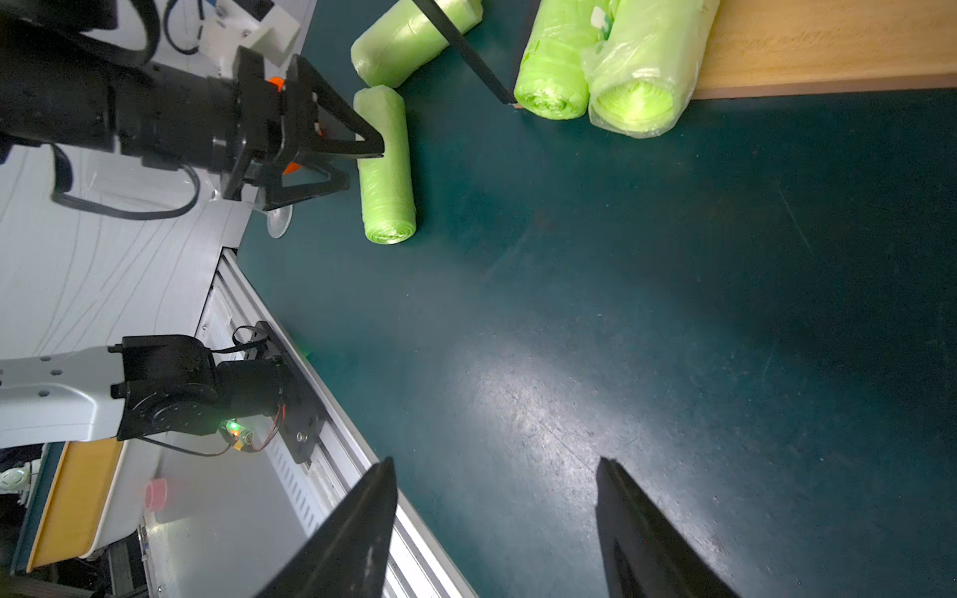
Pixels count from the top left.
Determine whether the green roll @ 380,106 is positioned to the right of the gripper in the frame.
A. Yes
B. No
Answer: B. No
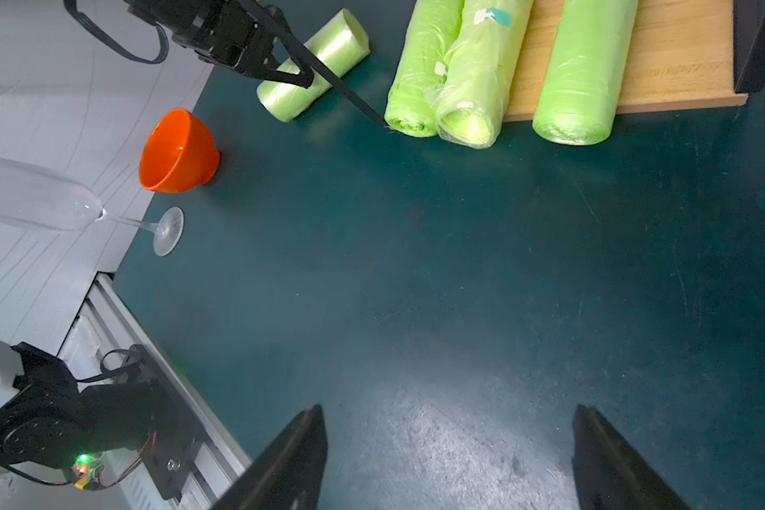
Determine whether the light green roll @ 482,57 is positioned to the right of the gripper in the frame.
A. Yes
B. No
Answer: A. Yes
